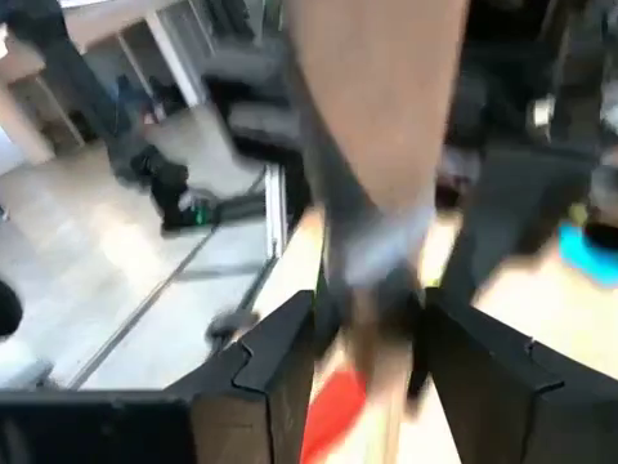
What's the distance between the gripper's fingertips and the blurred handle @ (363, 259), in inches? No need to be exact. 1 inch from the fingertips.
